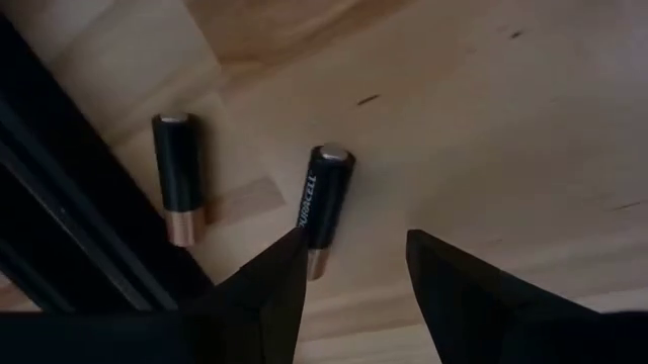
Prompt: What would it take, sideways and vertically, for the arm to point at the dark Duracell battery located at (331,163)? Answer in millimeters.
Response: Shift 8 millimetres to the left and 27 millimetres up.

